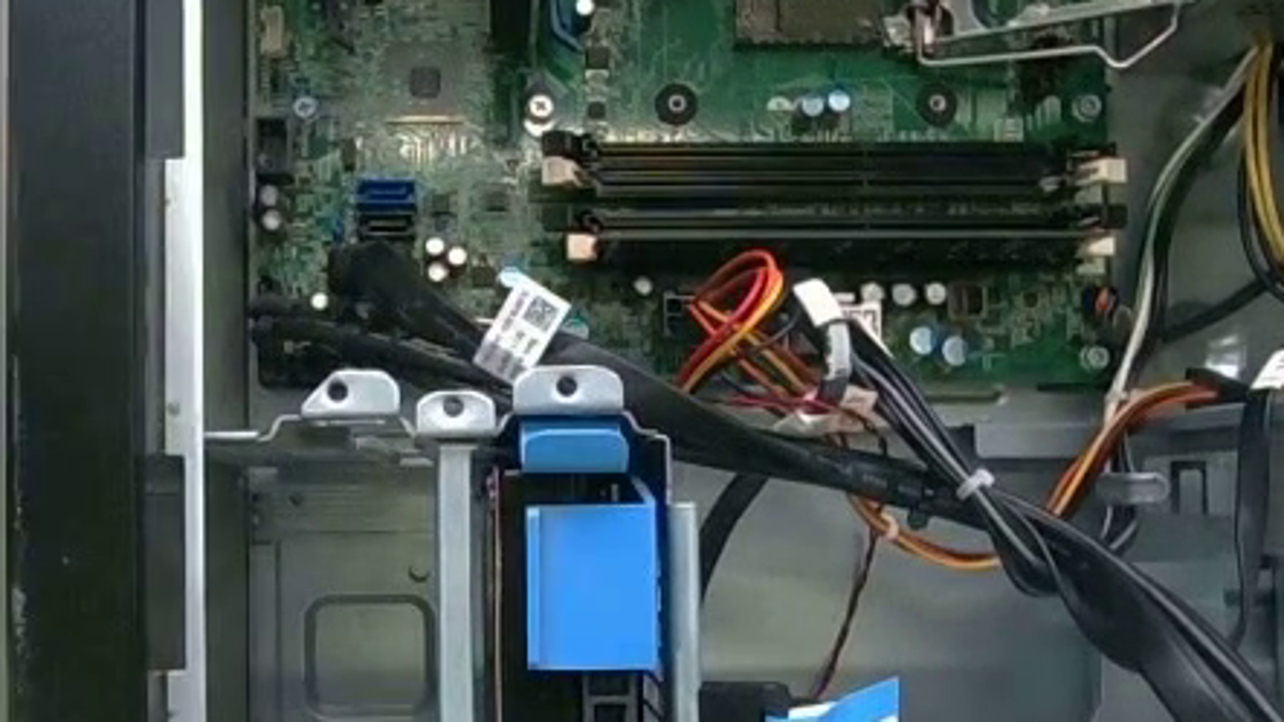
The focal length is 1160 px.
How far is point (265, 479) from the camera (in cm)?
33.6
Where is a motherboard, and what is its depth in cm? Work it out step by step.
Location: (592, 36)
Opposite edges: (256, 73), (1105, 73)
Size in the image = 1105 - 256 = 849 px
Physical size ≈ 24.3 cm
Depth = focal length · physical size / size in the image = 1160 · 24.3 / 849 = 33.2 cm
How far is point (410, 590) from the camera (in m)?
0.336
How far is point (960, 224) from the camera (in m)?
0.316
